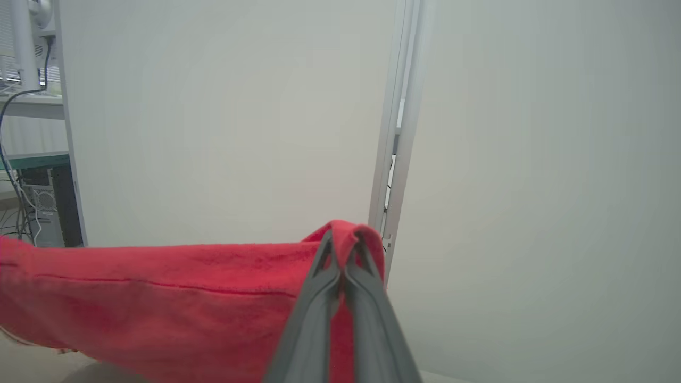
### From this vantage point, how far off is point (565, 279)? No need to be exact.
Approx. 56 centimetres.

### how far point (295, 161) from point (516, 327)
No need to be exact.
Approx. 66 centimetres.

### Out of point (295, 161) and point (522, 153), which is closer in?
Point (522, 153).

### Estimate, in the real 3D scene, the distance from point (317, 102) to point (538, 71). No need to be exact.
Approx. 46 centimetres.

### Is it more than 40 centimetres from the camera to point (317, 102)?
Yes.

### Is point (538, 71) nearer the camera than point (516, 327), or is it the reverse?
Point (538, 71).

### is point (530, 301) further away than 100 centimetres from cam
No.

